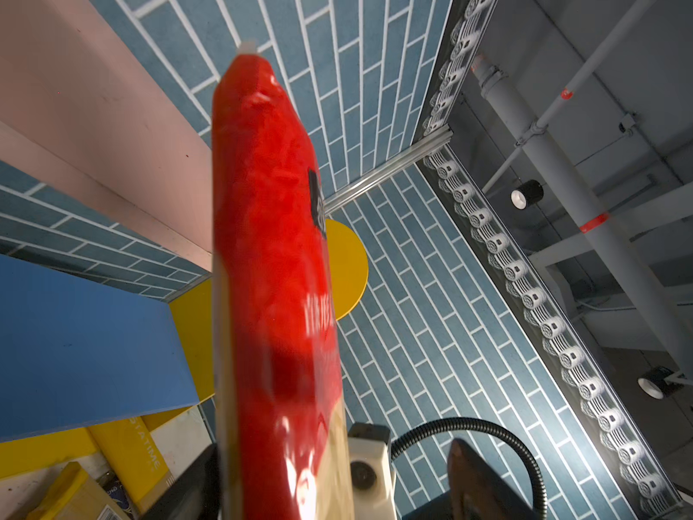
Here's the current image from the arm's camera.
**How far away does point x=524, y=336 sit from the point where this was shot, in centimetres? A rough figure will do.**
About 75 centimetres.

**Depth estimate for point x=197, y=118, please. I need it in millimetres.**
About 417 millimetres.

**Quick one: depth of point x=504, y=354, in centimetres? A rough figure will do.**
About 75 centimetres.

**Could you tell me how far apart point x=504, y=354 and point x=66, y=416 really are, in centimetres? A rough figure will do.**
About 85 centimetres.

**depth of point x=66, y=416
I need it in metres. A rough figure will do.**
About 0.30 metres.

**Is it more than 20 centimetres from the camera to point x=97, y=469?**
Yep.

